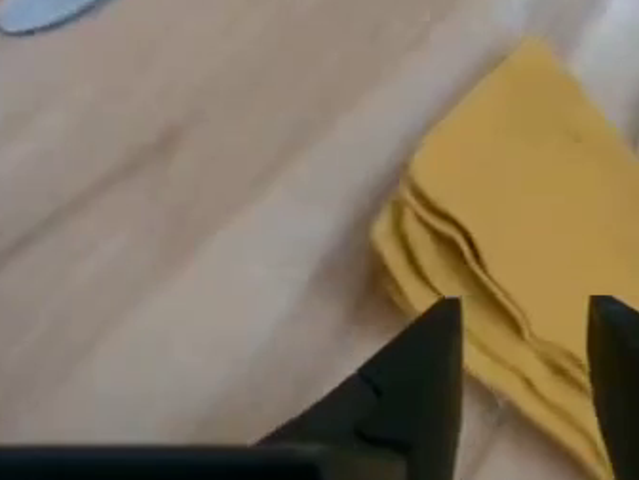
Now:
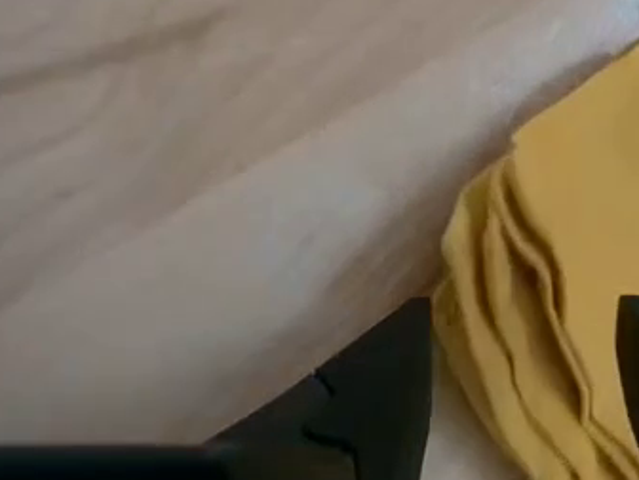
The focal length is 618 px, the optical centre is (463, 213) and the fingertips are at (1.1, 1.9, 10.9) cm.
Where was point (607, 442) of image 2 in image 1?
[550, 350]
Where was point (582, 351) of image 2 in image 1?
[512, 292]
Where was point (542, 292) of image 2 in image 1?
[463, 253]
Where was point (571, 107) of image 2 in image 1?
[468, 108]
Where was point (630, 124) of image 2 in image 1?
[526, 106]
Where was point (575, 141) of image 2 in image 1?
[477, 133]
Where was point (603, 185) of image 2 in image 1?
[510, 160]
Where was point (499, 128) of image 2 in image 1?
[414, 139]
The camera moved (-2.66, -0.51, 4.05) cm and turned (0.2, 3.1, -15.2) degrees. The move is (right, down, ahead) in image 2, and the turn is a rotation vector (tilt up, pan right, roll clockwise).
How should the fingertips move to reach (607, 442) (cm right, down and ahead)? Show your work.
In image 1: (550, 350)
Lens distortion: small
Without the rotation = (550, 350) rotated by (-0.2, -3.1, 15.2) degrees = (478, 365)
Parallax in x = 478 - 607 = -129 px
Pixels from centre = 478 - 463 = 15 px
Depth = (focal length * move right - pixels from centre * move ahead) / parallax = (618 * (-2.66) - 15 * 4.05) / (-129) = (-1643.88 - 60.75) / (-129) = -1704.63 / (-129) = 13.2 cm
Right of the camera = (x - centre x) * depth / focal length = (607 - 463) * 13.2 / 618 = 3.1 cm
Down from the camera = (y - centre y) * depth / focal length = (442 - 213) * 13.2 / 618 = 4.9 cm
Offset = (right, down, depth) - fingertips = (3.1, 4.9, 13.2) - (1.1, 1.9, 10.9) = (2.0, 3.0, 2.3) cm
Would the fingertips close on that exact spot? no
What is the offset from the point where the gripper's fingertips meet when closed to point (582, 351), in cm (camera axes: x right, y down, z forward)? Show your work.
In image 1: (512, 292)
Lens distortion: small
Without the rotation = (512, 292) rotated by (-0.2, -3.1, 15.2) degrees = (456, 300)
Parallax in x = 456 - 582 = -126 px
Pixels from centre = 456 - 463 = -7 px
Depth = (focal length * move right - pixels from centre * move ahead) / parallax = (618 * (-2.66) - (-7) * 4.05) / (-126) = (-1643.88 - (-28.35)) / (-126) = -1615.53 / (-126) = 12.8 cm
Right of the camera = (x - centre x) * depth / focal length = (582 - 463) * 12.8 / 618 = 2.5 cm
Down from the camera = (y - centre y) * depth / focal length = (351 - 213) * 12.8 / 618 = 2.9 cm
Offset = (right, down, depth) - fingertips = (2.5, 2.9, 12.8) - (1.1, 1.9, 10.9) = (1.4, 1.0, 1.9) cm
Would the fingertips close on that exact spot? maybe
